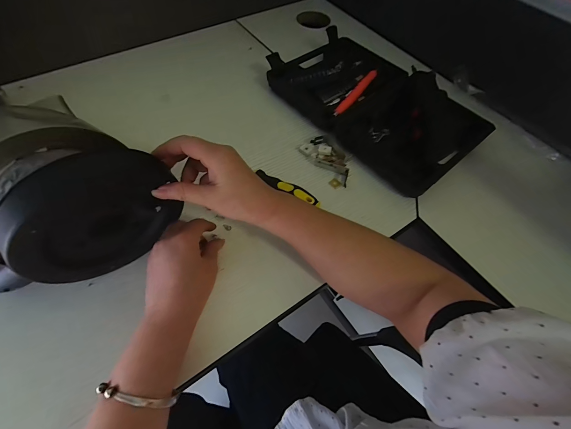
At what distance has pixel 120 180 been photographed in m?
0.268

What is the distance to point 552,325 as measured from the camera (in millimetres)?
205

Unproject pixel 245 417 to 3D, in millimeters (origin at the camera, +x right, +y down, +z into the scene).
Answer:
(-69, 351, 480)

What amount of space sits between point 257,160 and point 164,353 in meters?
0.284

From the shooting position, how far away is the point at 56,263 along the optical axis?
0.829 ft

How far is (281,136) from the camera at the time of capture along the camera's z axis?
44.9 cm

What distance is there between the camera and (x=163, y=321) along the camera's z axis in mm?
236

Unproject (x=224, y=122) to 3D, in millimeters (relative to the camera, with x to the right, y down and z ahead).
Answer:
(-103, -157, 472)

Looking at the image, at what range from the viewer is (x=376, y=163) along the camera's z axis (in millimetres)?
431

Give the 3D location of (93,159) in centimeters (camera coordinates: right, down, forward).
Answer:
(-17.0, -4.9, 24.5)

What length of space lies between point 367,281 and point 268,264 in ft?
0.394

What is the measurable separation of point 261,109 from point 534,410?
0.477m

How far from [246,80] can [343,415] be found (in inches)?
22.99

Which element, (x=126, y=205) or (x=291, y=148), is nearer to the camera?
(x=126, y=205)

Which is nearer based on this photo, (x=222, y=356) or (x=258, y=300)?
(x=222, y=356)

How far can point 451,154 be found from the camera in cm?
39.0

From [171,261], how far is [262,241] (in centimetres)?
12.5

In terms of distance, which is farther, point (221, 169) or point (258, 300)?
point (258, 300)

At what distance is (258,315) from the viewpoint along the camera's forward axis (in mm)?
321

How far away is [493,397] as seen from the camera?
20.3cm

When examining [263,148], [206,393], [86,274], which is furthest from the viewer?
[206,393]

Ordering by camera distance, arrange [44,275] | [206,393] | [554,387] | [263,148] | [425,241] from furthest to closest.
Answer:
[206,393] > [263,148] > [425,241] > [44,275] > [554,387]

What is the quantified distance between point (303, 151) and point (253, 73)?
228mm
